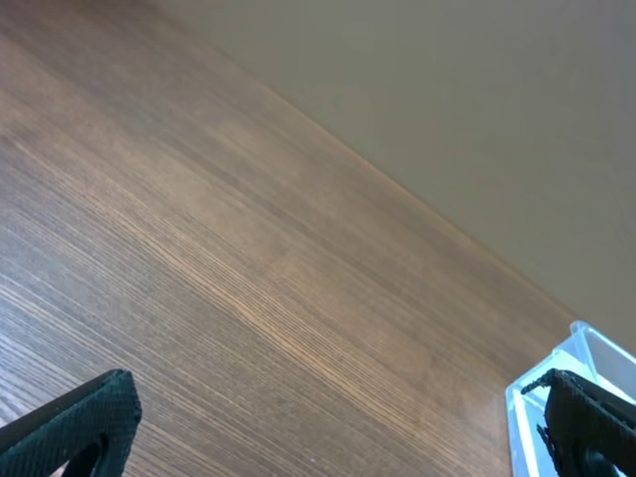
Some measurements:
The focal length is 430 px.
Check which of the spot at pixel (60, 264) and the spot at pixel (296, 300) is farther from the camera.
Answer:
spot at pixel (296, 300)
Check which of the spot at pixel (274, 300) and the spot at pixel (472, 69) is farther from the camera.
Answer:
spot at pixel (472, 69)
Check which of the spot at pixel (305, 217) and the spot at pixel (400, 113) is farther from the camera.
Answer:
spot at pixel (400, 113)
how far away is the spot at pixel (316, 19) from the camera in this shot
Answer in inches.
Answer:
22.2
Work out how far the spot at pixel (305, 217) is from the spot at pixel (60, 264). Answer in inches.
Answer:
8.9
